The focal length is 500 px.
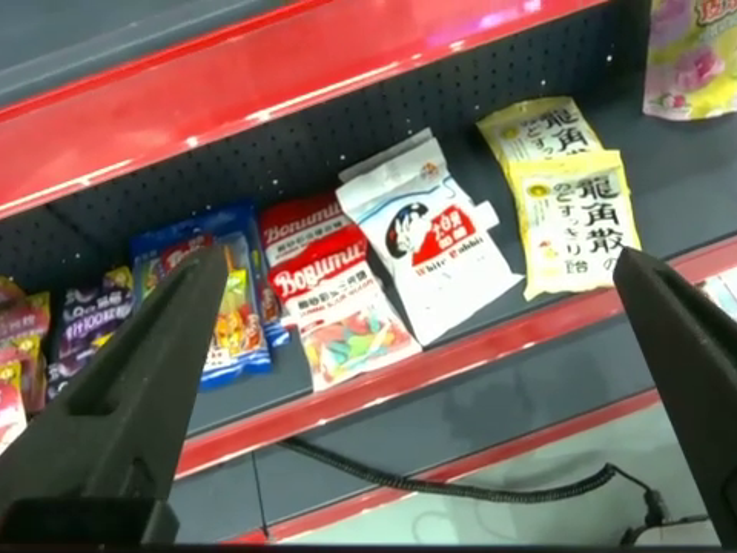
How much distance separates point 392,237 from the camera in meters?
0.592

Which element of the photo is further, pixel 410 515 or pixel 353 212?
pixel 410 515

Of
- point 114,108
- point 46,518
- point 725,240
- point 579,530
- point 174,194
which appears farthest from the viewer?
point 579,530

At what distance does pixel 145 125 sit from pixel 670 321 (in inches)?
8.33

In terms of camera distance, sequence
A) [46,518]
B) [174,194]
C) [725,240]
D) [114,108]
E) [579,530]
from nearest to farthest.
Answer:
[46,518] < [114,108] < [725,240] < [174,194] < [579,530]

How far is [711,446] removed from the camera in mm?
90

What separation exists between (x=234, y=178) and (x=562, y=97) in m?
0.459

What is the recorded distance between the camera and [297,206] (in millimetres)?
692

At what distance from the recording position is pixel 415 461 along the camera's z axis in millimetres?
891

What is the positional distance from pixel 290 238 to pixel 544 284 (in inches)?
12.38

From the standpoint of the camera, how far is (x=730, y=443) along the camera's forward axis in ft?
0.277

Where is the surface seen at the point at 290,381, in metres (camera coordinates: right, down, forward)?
(-0.087, 0.120, 0.573)

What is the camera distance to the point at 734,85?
24.03 inches

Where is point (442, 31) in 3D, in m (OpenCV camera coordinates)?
(0.033, -0.106, 0.221)

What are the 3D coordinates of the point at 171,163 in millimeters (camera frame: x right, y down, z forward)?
(-240, -137, 630)

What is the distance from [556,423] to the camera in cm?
88.0

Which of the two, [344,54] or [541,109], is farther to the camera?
[541,109]

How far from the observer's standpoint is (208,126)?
226mm

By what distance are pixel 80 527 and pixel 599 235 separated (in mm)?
586

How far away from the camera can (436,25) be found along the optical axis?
0.721ft

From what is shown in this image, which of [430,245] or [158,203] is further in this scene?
[158,203]

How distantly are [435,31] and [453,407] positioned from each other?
79.4 centimetres

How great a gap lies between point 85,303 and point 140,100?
54.8cm
